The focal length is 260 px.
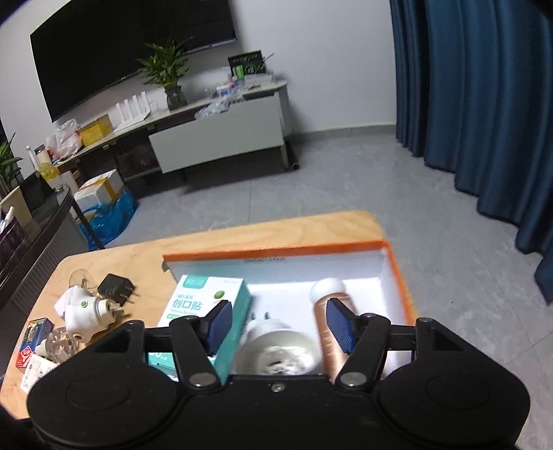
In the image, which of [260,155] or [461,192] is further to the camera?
[260,155]

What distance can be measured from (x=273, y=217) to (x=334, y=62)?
3.411 feet

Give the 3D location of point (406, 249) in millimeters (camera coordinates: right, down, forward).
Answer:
(433, 19, 797)

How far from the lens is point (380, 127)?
4.928ft

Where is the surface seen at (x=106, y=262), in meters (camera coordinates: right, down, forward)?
(-0.287, 0.031, 0.360)

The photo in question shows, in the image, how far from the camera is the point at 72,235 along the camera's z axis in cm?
60.3

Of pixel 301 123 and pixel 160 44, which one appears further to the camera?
pixel 301 123

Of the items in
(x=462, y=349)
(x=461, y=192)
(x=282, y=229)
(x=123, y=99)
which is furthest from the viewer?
(x=123, y=99)

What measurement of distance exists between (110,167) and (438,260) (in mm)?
1647

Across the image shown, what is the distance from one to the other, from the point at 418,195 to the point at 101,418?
3.931 ft

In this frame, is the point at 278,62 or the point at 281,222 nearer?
the point at 281,222

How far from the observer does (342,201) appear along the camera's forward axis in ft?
3.476

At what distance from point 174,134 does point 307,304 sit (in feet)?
3.618

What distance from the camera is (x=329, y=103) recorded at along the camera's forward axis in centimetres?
141.6

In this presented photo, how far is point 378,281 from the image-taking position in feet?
0.802

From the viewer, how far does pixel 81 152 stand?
3.668ft

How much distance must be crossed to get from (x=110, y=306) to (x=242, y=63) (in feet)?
4.597

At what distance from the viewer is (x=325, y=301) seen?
206mm

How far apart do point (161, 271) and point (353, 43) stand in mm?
1573

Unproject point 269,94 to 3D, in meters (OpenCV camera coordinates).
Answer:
(-0.044, -0.699, 1.067)

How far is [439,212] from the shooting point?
2.960 ft

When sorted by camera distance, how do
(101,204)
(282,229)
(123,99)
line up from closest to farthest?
(282,229) < (101,204) < (123,99)

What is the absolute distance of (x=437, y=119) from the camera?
0.980 metres
